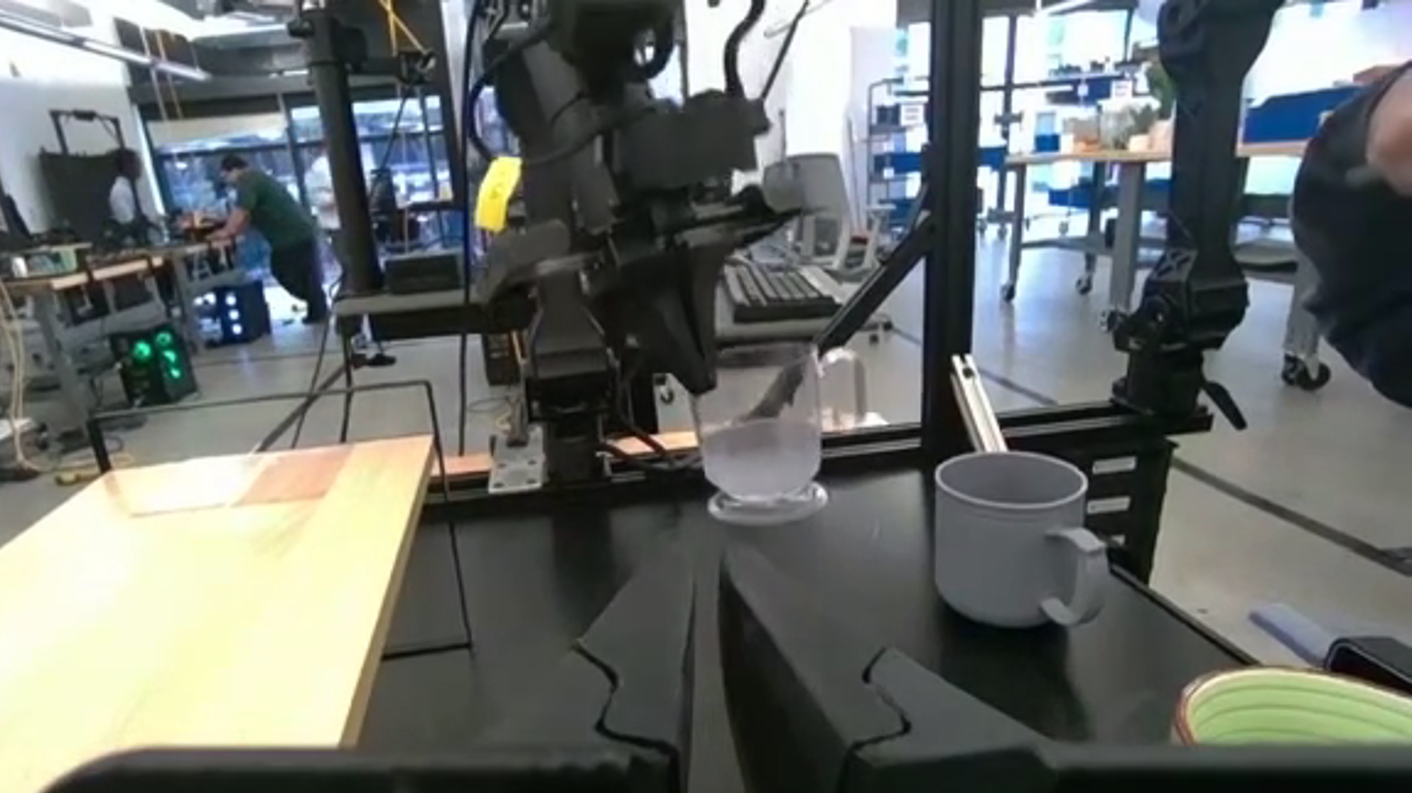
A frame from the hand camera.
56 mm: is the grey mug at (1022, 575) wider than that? yes
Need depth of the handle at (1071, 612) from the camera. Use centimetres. Around 45.3 cm.
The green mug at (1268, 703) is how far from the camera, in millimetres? Maybe 277 mm.
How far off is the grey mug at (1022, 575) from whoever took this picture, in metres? 0.467 m from the camera.
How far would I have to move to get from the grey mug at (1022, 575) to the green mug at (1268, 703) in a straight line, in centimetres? Best guess: 19.1 cm.
